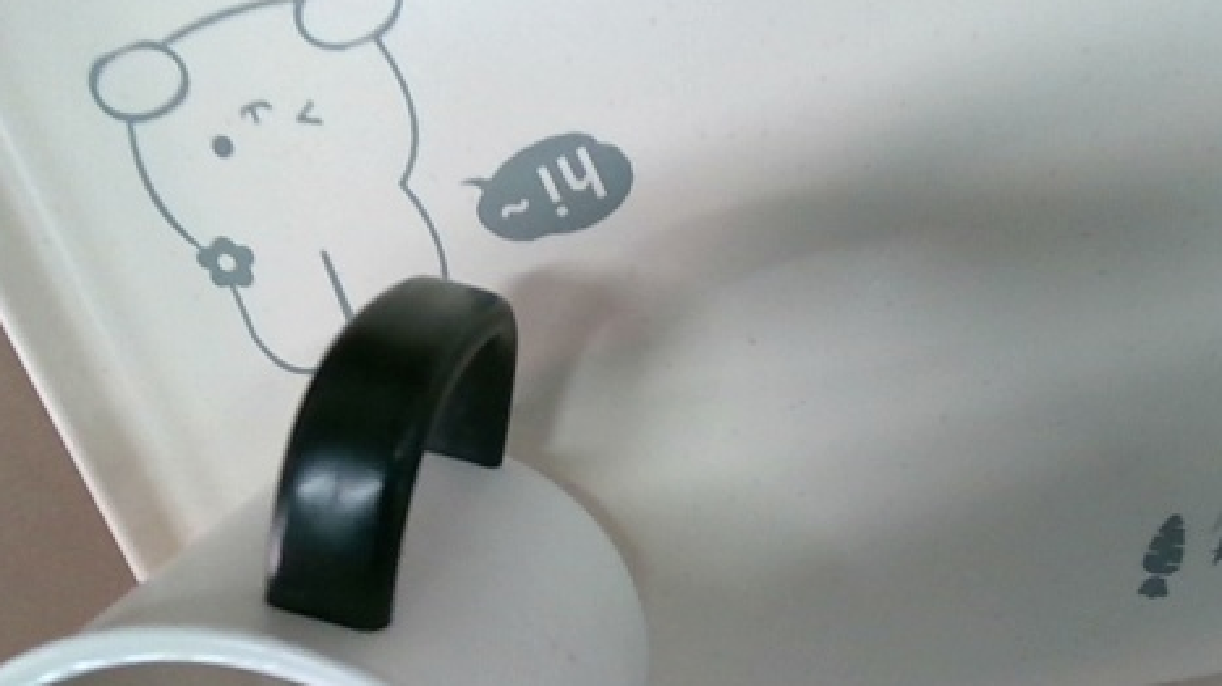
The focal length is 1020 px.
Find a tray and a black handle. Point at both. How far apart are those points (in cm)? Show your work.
Tray: pixel (972, 231), depth ~ 16.9 cm
Black handle: pixel (414, 378), depth ~ 12.1 cm
Difference across the image ~ 8.7 cm
Depth difference = 16.9 - 12.1 = 4.8 cm
Total distance = sqrt(difference across the image**2 + depth difference**2) = sqrt(8.7**2 + 4.8**2) = 9.9 cm
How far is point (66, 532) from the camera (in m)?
0.213
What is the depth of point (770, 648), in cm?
20.3
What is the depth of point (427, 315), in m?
0.129
